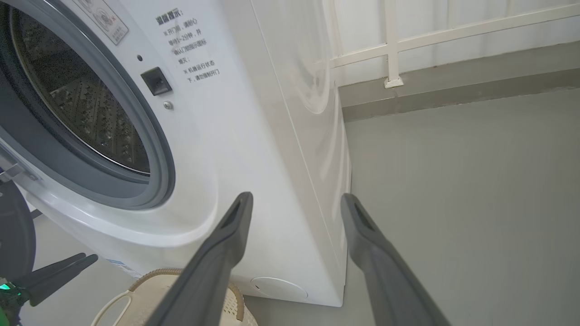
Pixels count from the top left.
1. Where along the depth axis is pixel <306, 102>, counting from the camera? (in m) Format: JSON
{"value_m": 0.277}
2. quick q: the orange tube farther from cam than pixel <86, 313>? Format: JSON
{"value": null}
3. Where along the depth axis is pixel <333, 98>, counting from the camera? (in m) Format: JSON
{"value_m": 0.474}
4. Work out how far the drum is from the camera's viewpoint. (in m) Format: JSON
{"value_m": 0.423}
